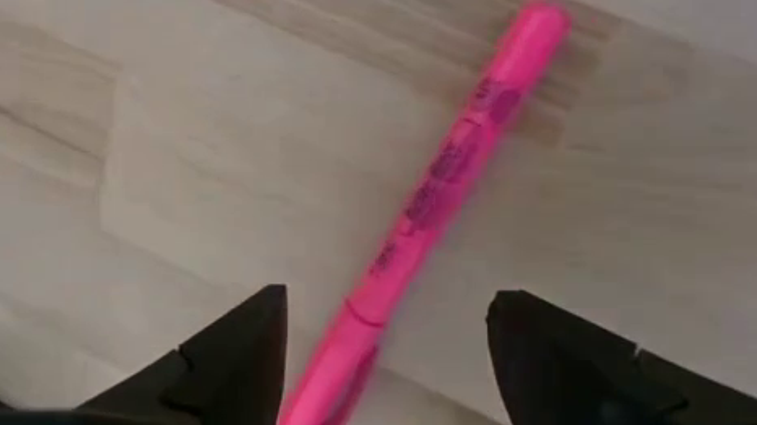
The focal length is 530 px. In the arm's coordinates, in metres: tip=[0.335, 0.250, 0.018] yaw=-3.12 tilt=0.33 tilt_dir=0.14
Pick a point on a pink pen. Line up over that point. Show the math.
Pink pen: pixel (319, 406)
Spot straight below the gripper: (395, 279)
Offset right in the image ≈ -0.019 m
Offset up in the image ≈ -0.042 m
Image right, in the arm's axes = (cos(yaw), sin(yaw)) = (cos(-3.12), sin(-3.12)) = (-1.000, -0.022)
Image up, in the arm's axes = (-sin(yaw), cos(yaw)) = (0.022, -1.000)
Move = offset right * image right + offset up * image up = -0.019 * (-1.000, -0.022) + (-0.042) * (0.022, -1.000) = (0.018, 0.042) m
Goal = tip + move = (0.335, 0.250) + (0.018, 0.042) = (0.353, 0.292) m
Length of the move = sqrt(0.018^2 + 0.042^2) = 0.046 m
Lined up before the move (within 0.02 m)? 0.046 >= 0.02, so no
